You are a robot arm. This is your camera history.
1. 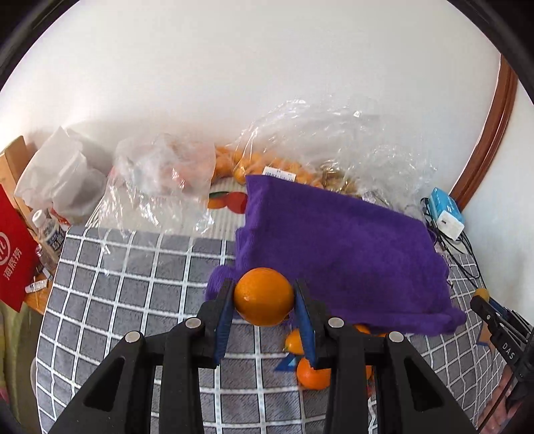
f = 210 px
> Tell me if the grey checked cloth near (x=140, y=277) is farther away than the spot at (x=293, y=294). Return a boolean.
True
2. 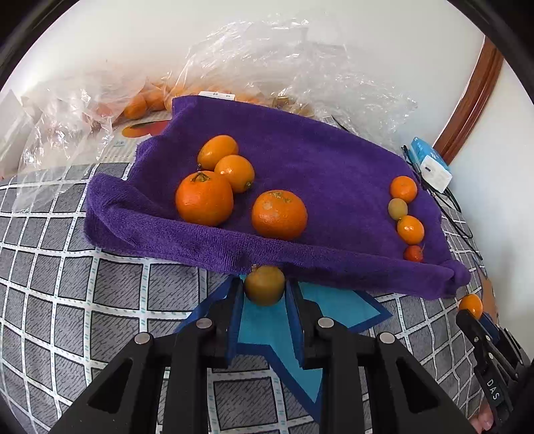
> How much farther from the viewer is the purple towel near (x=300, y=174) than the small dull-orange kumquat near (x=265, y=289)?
9.6 centimetres
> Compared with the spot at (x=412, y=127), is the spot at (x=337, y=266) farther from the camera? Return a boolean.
False
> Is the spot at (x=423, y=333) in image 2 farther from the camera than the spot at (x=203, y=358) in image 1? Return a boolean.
True
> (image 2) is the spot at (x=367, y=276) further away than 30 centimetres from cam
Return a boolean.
False
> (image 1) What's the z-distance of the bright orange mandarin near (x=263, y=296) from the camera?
10.3 centimetres
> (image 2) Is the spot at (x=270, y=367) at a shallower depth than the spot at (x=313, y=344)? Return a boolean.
False
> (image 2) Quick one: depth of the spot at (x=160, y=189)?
14.4 centimetres
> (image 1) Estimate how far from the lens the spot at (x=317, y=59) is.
26.9 centimetres
